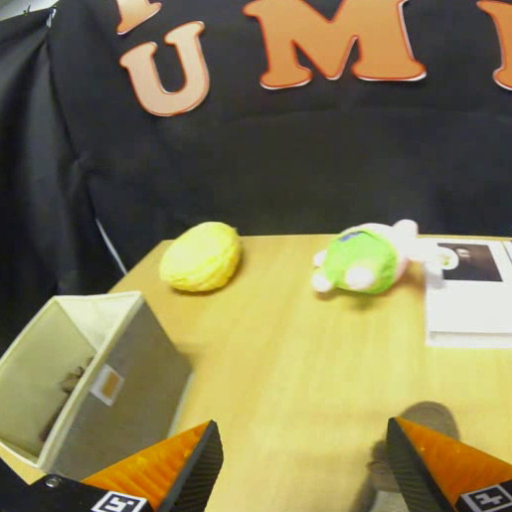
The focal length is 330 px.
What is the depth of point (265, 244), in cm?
75.5
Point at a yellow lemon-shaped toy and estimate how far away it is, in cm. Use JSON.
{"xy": [202, 255], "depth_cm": 58.5}
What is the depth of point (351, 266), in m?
0.464
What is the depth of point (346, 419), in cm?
36.4
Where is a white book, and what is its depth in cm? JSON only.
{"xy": [480, 309], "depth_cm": 42.2}
